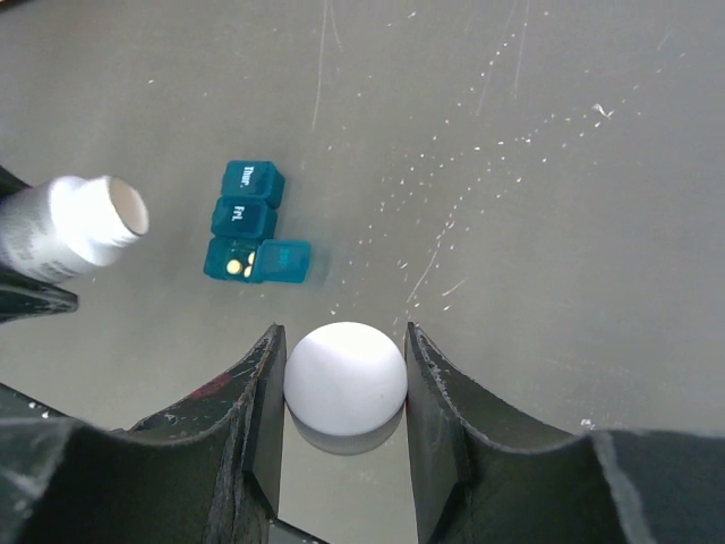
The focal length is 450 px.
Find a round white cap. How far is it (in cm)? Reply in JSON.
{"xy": [346, 380], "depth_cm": 13.2}
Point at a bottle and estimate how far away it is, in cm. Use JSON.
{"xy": [66, 227], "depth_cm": 21.2}
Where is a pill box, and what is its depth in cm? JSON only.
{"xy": [247, 178], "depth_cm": 31.7}
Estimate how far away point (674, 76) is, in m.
0.283
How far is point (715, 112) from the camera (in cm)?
27.1
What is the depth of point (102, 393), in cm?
33.2
